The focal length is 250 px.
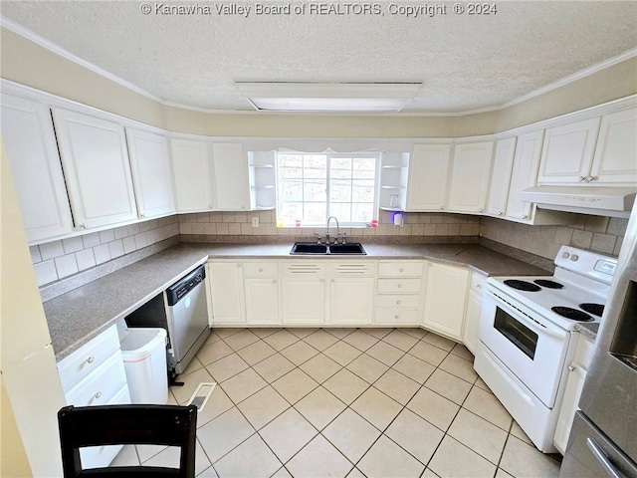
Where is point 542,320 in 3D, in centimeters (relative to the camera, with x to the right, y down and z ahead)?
(138, 50, 156)

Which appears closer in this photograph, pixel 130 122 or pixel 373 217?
pixel 130 122

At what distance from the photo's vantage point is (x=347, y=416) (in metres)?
1.83

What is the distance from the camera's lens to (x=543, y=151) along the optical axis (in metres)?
2.01

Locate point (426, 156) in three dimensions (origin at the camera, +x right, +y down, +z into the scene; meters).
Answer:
(1.17, -0.89, 2.76)

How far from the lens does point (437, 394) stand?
6.62 ft

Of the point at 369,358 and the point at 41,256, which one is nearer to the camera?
the point at 41,256

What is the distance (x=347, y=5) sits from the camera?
1.12m

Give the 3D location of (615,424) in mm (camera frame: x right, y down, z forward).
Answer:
(1214, 759, 1038)

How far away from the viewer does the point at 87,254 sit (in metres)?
1.96

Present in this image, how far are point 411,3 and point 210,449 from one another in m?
2.64

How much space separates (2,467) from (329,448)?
58.0 inches

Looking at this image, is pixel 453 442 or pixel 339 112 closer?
pixel 453 442

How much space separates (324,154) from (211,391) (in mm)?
2664

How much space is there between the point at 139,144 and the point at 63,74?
64 cm

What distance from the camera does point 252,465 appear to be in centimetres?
151

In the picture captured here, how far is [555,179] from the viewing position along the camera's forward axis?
191cm

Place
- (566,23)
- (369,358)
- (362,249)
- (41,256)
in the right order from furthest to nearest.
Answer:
1. (362,249)
2. (369,358)
3. (41,256)
4. (566,23)

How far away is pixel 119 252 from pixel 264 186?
1530mm

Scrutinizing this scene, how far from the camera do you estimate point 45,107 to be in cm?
141

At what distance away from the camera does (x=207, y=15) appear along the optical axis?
118 centimetres

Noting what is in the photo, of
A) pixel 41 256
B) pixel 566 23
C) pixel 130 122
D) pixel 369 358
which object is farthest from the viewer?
pixel 369 358

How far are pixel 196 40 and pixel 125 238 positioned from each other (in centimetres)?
182
